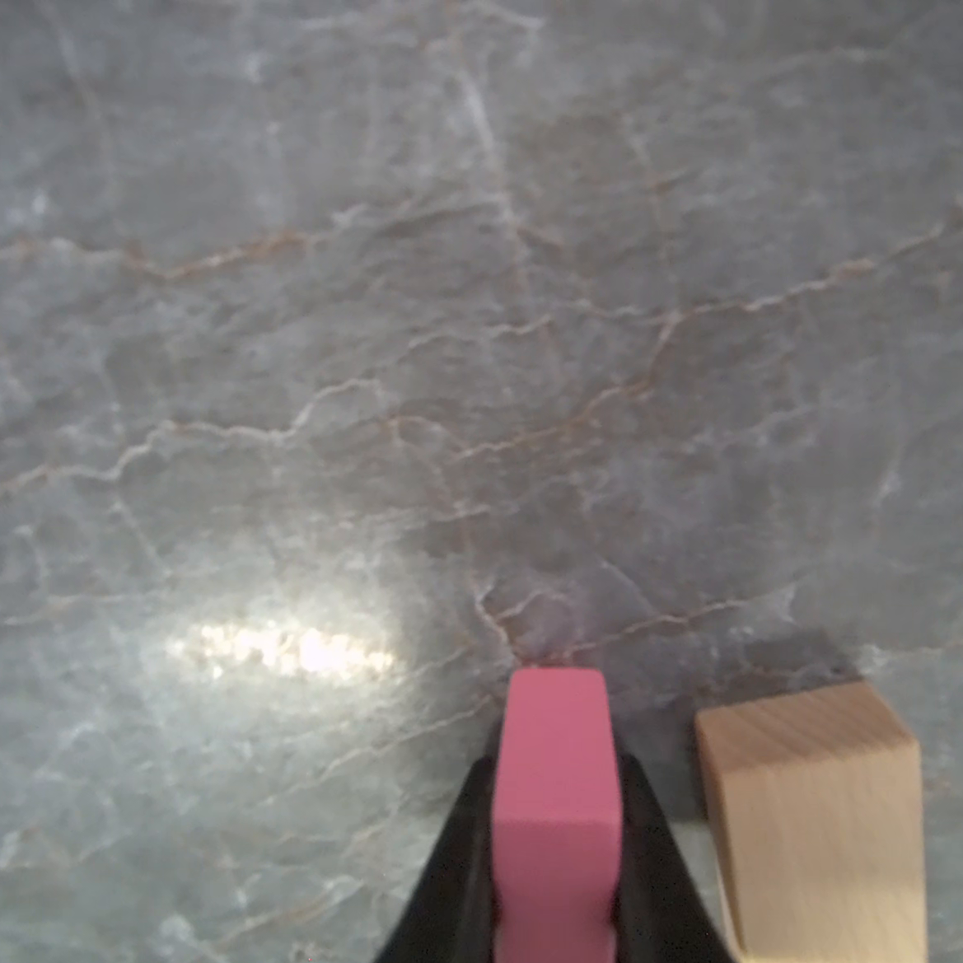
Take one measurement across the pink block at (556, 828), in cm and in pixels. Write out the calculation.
Physical size ≈ 1.6 cm
Edge pixels: (493, 828), (621, 828)
Apparent size = 621 − 493 = 128 px
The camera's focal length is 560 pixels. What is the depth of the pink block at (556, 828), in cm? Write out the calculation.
Distance from the camera = focal length × physical size ÷ apparent size = 560 × 1.6 ÷ 128 = 7.0 cm
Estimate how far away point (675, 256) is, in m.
0.076
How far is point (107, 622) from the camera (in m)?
0.089
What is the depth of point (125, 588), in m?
0.087
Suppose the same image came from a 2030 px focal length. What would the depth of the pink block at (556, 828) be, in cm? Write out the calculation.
Distance from the camera = focal length × physical size ÷ apparent size = 2030 × 1.6 ÷ 128 = 25.4 cm
